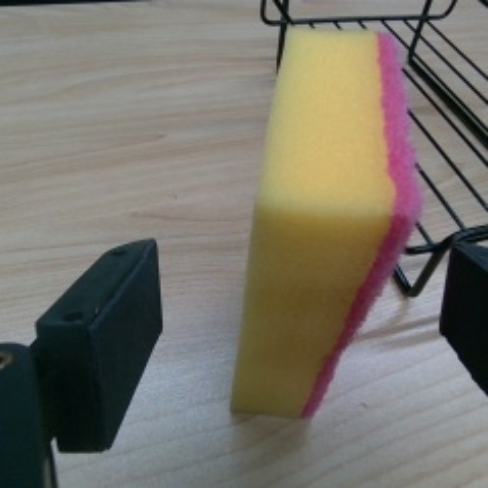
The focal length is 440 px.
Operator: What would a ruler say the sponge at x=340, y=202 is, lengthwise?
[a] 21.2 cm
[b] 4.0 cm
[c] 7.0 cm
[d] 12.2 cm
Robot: [d] 12.2 cm
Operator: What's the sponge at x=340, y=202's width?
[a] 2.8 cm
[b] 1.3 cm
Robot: [a] 2.8 cm
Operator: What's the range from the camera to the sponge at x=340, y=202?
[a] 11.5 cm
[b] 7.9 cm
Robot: [b] 7.9 cm
